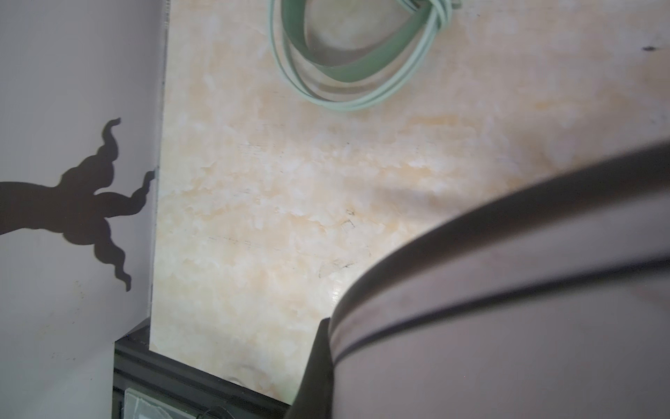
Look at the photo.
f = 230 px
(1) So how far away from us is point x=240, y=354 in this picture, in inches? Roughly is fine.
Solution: Around 12 in.
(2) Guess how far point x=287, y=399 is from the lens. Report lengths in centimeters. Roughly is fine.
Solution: About 30 cm.
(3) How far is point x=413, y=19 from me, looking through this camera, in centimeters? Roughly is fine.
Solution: I'd say 20 cm.
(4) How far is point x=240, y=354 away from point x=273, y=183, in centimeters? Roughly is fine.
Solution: 22 cm
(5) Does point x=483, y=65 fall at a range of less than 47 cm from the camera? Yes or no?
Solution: yes
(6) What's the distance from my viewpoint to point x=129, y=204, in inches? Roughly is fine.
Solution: It's 15 in away.
